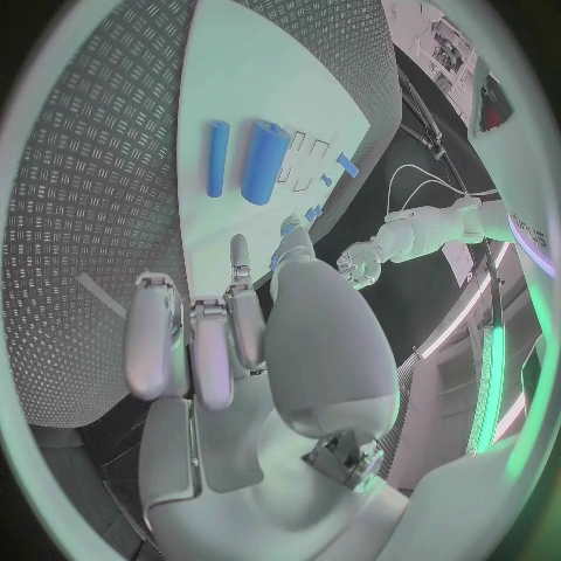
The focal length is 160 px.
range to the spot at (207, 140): 9.5 centimeters
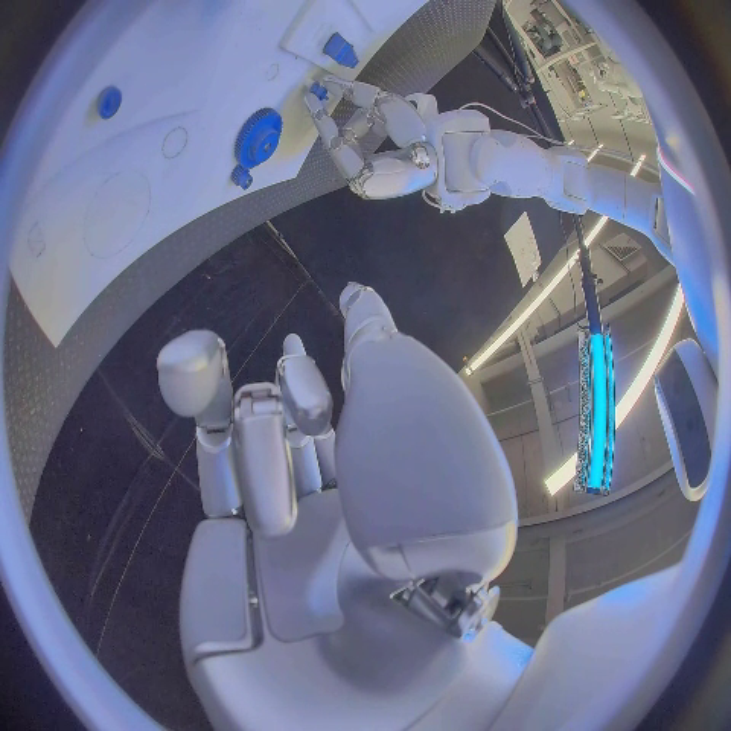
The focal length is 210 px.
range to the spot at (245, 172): 17.0 centimeters
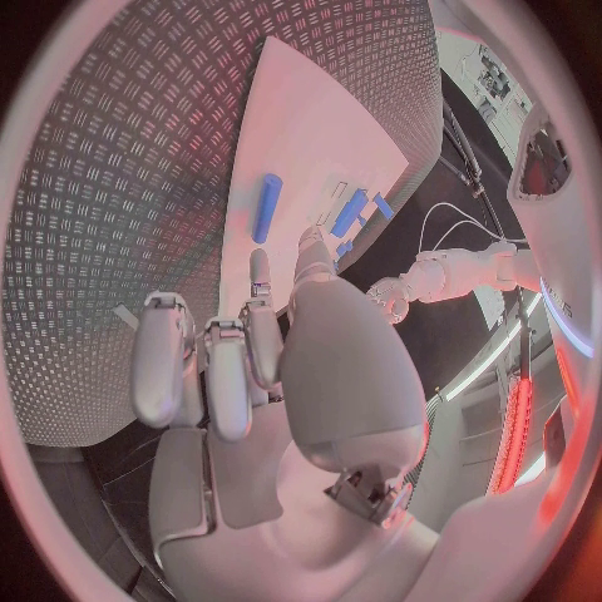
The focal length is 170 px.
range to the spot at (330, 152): 13.4 centimeters
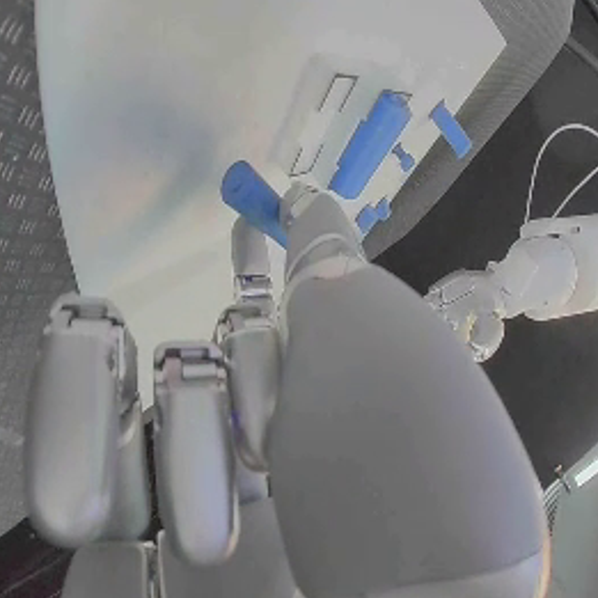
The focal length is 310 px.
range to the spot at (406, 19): 13.8 centimeters
